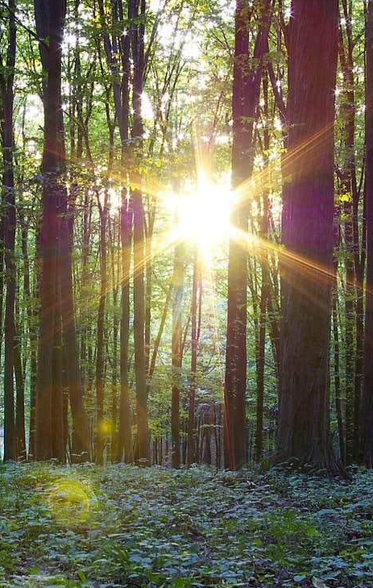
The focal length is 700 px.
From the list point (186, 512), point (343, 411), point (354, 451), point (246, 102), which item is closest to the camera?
point (186, 512)

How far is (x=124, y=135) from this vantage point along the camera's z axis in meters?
19.2

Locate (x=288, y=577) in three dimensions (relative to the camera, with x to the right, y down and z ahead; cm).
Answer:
(77, 211, 507)

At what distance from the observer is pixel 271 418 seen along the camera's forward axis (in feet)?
95.8

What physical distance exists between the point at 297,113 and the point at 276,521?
6.32 m

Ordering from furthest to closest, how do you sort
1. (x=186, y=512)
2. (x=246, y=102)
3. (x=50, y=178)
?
1. (x=246, y=102)
2. (x=50, y=178)
3. (x=186, y=512)

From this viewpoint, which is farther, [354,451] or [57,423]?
[354,451]

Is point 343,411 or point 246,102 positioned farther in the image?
point 343,411

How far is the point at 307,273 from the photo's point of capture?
9898 mm

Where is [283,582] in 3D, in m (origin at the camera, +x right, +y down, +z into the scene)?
(0.71, 2.09, 4.91)

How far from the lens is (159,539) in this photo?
584cm

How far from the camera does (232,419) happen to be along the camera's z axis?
1574cm

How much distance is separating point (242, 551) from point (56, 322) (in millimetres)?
8708

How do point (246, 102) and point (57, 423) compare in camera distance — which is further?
point (246, 102)

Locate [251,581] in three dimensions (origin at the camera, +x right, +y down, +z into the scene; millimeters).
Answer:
(477, 2069, 4867)

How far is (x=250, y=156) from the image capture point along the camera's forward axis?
51.5 feet

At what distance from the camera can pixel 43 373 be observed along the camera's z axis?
13602 mm

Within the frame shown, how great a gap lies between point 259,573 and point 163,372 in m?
27.9

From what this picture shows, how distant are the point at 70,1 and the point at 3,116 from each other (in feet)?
13.3

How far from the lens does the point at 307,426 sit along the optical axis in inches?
390

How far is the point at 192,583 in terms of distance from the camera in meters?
4.32

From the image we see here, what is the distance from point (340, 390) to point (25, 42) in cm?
1646

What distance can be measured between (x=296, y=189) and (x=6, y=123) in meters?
10.2
